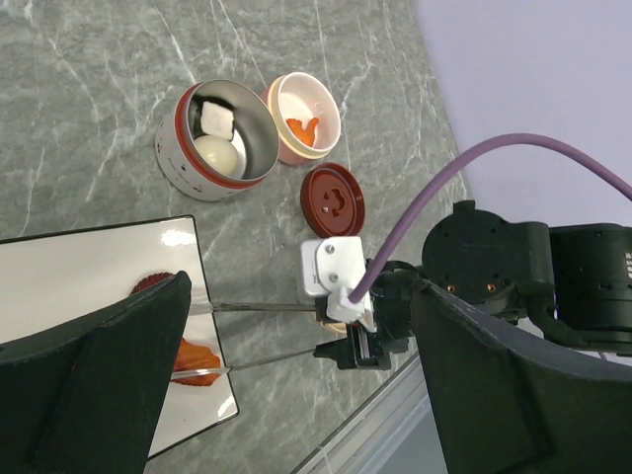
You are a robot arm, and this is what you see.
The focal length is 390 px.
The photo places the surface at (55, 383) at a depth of 7.4 cm.
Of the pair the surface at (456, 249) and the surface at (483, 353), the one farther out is the surface at (456, 249).
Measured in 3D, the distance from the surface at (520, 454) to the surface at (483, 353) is 2.0 cm.
